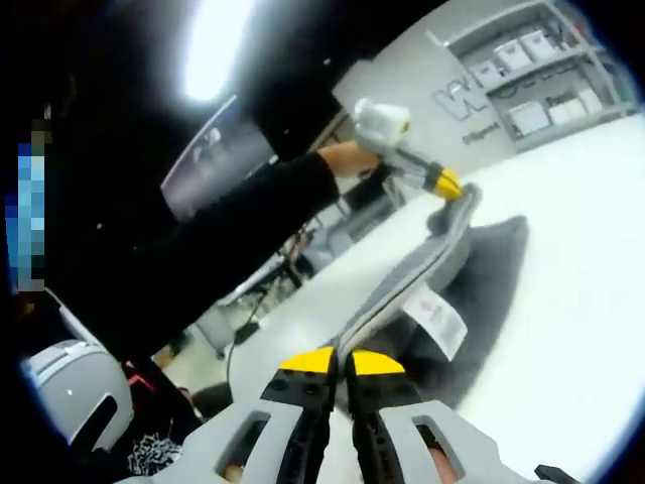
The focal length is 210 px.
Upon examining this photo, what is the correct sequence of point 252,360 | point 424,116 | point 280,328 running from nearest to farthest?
1. point 252,360
2. point 280,328
3. point 424,116

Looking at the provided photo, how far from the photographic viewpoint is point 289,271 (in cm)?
90.0

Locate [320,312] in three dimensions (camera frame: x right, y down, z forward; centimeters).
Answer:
(-2.9, 11.2, 38.5)

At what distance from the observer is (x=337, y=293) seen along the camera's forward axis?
43.3 centimetres

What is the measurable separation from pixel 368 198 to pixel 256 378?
384.2 centimetres

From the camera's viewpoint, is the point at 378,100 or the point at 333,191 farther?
the point at 378,100

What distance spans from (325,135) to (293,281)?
3.827 meters

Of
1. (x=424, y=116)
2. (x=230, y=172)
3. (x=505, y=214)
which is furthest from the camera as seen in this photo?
(x=424, y=116)

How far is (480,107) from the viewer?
159.2 cm

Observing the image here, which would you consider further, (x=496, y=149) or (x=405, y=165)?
(x=496, y=149)

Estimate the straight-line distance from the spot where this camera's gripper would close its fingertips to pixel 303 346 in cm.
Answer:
19.6

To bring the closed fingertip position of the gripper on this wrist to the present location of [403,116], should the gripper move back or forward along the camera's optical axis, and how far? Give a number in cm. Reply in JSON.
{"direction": "forward", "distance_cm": 11.7}

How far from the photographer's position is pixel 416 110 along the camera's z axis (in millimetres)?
2160

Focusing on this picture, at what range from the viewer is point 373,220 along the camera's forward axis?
8.814 feet

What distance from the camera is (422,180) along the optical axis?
292mm

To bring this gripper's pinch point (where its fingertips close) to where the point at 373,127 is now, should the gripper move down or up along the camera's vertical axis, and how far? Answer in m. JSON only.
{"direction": "up", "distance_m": 0.226}

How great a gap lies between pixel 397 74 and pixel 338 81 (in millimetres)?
978

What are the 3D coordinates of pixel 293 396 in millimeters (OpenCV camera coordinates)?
(-16, 54, 66)

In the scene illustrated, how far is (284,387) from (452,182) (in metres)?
0.345

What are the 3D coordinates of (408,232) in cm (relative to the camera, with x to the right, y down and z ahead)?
(19.2, -5.2, 54.9)

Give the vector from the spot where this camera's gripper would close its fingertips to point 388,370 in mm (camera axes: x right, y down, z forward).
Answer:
(12, -1, -43)

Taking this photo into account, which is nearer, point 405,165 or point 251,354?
point 405,165

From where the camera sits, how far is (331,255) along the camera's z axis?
2728 mm

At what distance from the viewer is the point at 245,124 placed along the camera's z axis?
63.6 cm

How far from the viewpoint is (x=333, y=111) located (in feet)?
10.578

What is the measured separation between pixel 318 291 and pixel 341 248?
206.5 centimetres

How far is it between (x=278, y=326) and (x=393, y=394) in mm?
419
